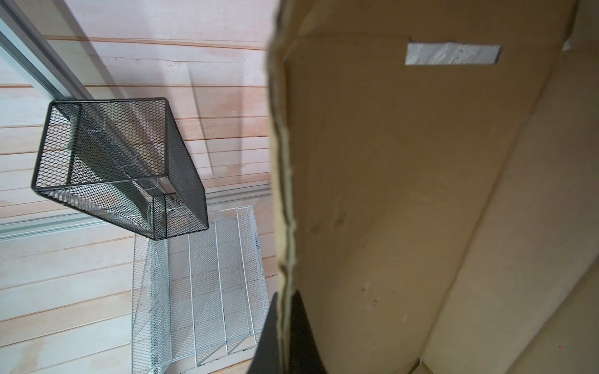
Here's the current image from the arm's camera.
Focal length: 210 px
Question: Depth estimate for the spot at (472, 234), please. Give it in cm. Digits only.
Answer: 17.8

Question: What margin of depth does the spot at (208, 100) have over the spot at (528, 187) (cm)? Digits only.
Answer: 22.0

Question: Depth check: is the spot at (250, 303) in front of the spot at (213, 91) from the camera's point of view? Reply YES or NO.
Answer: NO

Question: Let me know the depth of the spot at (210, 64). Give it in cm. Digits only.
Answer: 30.9

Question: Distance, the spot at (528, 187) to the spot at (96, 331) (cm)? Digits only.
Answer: 85.3

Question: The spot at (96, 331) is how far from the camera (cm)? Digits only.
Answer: 54.6

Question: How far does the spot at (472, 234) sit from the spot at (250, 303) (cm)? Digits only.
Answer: 53.9

